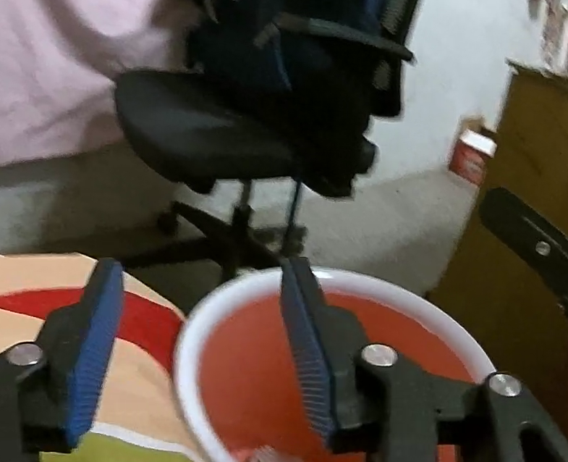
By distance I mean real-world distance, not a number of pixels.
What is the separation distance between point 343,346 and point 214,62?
77.3 centimetres

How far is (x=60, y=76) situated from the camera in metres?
0.858

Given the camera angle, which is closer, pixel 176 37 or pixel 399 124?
pixel 176 37

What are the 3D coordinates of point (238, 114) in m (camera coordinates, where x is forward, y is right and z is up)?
(0.745, -0.077, 0.201)

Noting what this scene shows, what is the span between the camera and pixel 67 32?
82.1cm

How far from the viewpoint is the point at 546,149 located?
2.482ft

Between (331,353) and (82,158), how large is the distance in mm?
1091

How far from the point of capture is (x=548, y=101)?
0.732m

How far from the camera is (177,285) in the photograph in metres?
1.080

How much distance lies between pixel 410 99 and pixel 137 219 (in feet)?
4.142

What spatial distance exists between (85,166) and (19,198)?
0.626 feet

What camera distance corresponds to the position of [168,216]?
4.124 feet

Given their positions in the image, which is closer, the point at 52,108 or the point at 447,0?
the point at 52,108

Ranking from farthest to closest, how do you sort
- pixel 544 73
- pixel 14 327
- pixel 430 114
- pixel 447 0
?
pixel 430 114
pixel 447 0
pixel 544 73
pixel 14 327

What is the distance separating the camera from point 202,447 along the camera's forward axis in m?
0.246

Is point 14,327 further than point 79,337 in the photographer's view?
Yes

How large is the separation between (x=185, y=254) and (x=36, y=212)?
0.410m

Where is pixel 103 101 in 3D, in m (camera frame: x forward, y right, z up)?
(0.957, -0.425, 0.303)

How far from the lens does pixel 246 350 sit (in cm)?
40.4

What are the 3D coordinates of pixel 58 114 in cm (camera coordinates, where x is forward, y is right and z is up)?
(89.9, -51.4, 25.9)

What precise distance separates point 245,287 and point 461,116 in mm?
2162

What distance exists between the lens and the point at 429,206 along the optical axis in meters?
1.880

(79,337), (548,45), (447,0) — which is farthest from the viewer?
(548,45)
